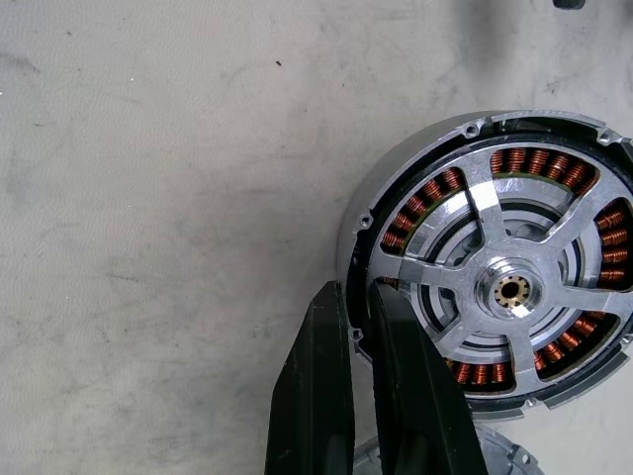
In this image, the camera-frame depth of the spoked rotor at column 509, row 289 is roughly 3.8 inches.
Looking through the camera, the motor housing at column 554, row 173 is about 3.8 inches away.
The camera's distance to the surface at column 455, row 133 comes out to 3.7 inches.
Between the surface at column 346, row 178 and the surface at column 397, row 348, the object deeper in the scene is the surface at column 346, row 178.
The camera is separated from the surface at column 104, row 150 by 4.2 inches.
